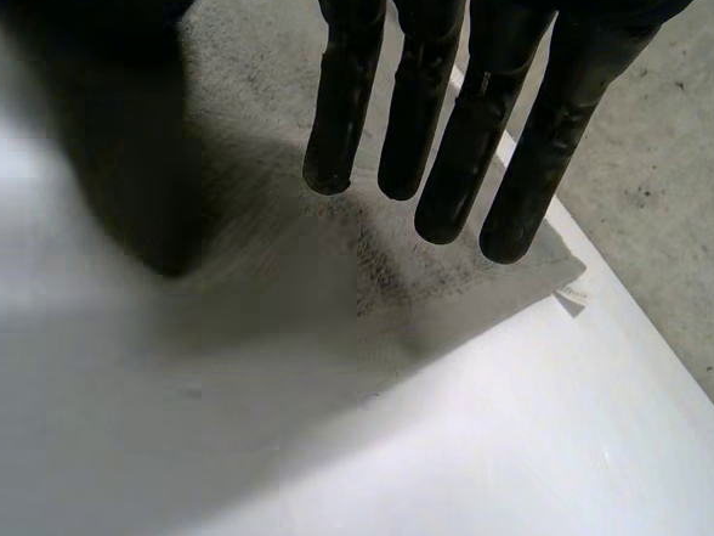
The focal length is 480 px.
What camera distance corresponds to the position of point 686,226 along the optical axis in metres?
0.506

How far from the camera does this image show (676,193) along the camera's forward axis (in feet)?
1.678

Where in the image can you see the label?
(570, 297)

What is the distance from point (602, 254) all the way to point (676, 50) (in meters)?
0.229

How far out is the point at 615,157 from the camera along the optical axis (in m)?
0.550

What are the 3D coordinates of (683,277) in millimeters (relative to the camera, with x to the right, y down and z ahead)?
(347, 10, 508)

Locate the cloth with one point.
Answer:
(333, 263)

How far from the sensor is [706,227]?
0.495m

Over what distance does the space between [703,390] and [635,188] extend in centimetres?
22.5

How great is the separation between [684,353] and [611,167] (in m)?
0.219

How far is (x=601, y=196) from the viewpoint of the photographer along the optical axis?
55.9 cm

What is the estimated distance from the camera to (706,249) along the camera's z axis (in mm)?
495

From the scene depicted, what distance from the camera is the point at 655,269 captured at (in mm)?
524

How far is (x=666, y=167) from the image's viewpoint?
20.40 inches

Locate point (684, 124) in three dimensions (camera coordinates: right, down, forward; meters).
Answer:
(0.348, -0.153, 0.508)

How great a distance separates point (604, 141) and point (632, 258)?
0.458 ft
